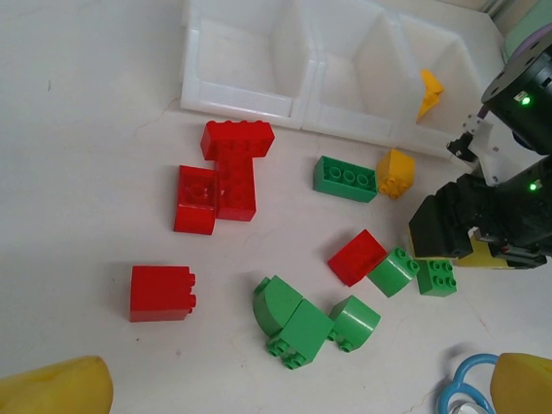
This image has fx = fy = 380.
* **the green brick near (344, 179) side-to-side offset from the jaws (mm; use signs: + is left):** -47
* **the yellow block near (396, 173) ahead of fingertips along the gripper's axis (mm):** 328
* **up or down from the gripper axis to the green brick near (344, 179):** down
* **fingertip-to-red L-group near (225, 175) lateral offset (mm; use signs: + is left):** 63
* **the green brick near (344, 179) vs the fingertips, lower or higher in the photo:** higher
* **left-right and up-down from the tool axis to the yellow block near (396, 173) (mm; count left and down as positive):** [-105, 48]
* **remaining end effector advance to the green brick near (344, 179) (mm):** 303
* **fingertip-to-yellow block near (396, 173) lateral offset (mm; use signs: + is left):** -105
